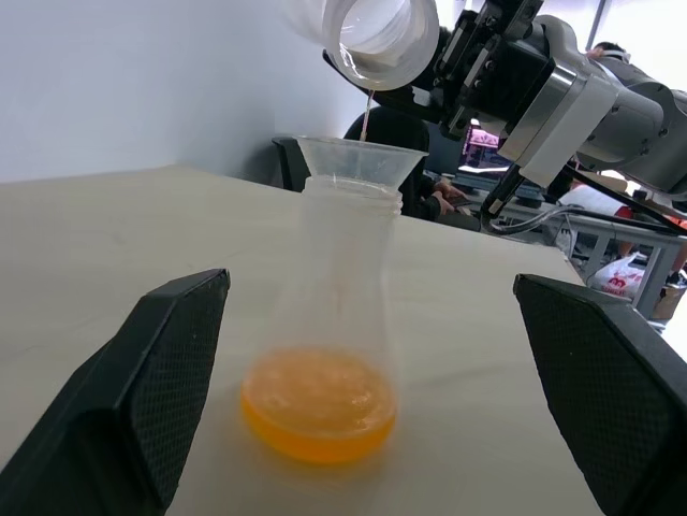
Question: Is the spot at [463, 104] located more distant from the camera compared to the spot at [580, 338]?
Answer: yes

Question: The spot at [102, 358]: less than 0.13 m from camera?
Answer: yes

Question: the camera and the spot at [645, 208] less than 0.42 m apart?
Answer: yes

Question: What depth does the camera see the spot at [257, 401] at? A rough figure will do.
Answer: Approximately 0.22 m.

Question: Which is farther away in this picture, the spot at [357, 438] or the spot at [531, 331]?
Answer: The spot at [357, 438] is further.

